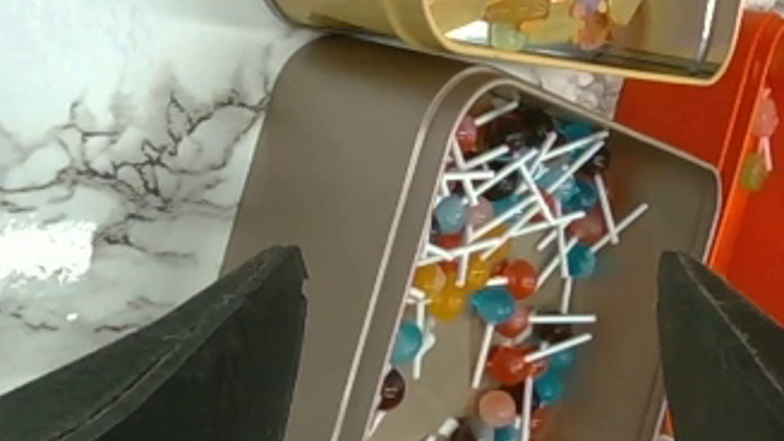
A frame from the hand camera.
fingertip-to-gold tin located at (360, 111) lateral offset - left by 33 mm
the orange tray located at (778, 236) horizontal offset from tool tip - right by 156 mm
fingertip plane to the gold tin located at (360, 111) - 75 mm
